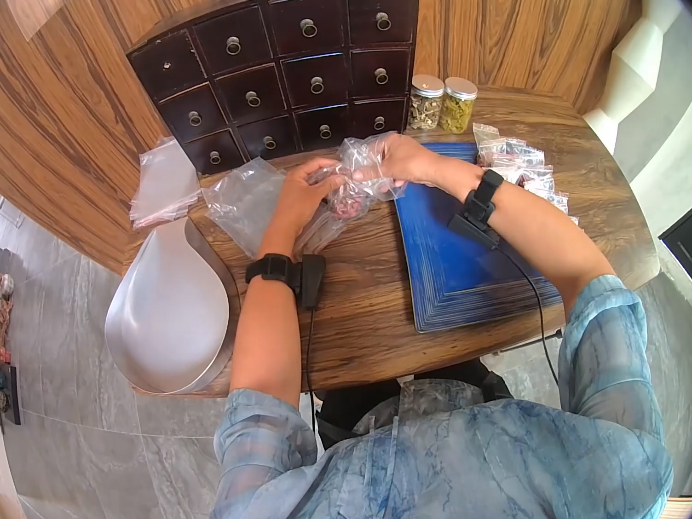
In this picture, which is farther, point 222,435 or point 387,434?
point 387,434

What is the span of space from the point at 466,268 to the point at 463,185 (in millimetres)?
159

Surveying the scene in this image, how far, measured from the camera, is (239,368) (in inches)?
11.64

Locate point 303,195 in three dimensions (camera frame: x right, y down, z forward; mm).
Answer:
(-56, -86, 370)

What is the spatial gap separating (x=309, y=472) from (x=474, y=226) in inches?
13.34

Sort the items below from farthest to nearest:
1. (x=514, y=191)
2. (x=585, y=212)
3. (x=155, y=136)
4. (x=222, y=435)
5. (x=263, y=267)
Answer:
(x=155, y=136) > (x=585, y=212) > (x=263, y=267) > (x=514, y=191) > (x=222, y=435)

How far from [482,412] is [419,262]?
213mm

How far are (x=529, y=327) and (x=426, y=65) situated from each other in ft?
2.17

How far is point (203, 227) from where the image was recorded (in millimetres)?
445

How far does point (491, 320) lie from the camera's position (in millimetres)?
358

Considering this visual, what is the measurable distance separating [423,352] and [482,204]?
0.668ft

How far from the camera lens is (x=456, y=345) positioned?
355mm

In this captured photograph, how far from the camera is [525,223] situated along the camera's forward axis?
261 millimetres

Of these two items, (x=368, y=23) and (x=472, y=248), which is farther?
(x=472, y=248)

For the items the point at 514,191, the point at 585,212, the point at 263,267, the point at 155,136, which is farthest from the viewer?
the point at 155,136

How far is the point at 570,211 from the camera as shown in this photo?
16.35 inches

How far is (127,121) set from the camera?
520 millimetres

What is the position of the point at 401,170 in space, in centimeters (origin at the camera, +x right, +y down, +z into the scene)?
(7.1, -11.3, 34.3)

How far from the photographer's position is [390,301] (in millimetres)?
386

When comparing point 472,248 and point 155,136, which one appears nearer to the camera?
point 472,248

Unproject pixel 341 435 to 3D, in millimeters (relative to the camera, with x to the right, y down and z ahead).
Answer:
(-5, 305, 424)

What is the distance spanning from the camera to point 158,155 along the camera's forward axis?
508mm

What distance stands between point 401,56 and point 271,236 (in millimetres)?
328
